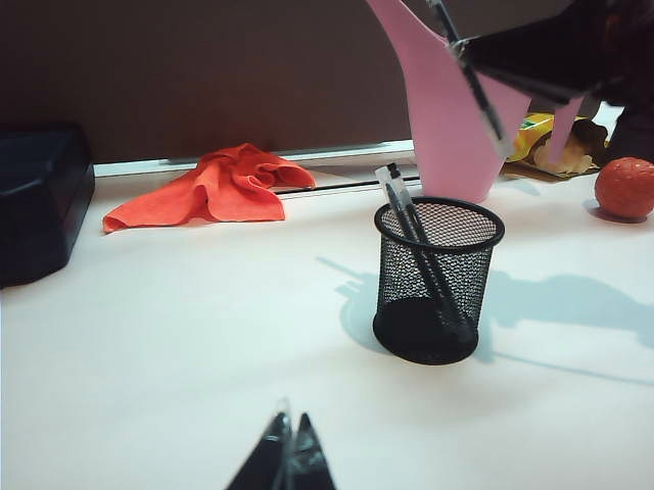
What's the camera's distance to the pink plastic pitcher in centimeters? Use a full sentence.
The distance between the lens and the pink plastic pitcher is 56.3 cm.
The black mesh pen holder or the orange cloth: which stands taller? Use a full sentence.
Of the black mesh pen holder and the orange cloth, the black mesh pen holder is taller.
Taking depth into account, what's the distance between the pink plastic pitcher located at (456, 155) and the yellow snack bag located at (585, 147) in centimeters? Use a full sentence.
In the real scene, the pink plastic pitcher located at (456, 155) and the yellow snack bag located at (585, 147) are separated by 29.5 cm, point to point.
